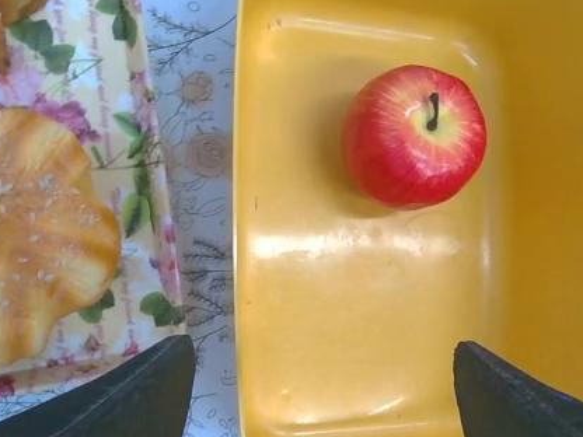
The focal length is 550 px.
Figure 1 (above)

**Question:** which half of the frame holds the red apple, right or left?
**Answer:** right

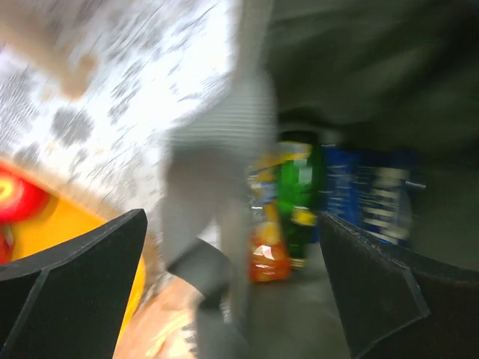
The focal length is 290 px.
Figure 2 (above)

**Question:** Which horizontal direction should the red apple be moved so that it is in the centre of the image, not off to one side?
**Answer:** right

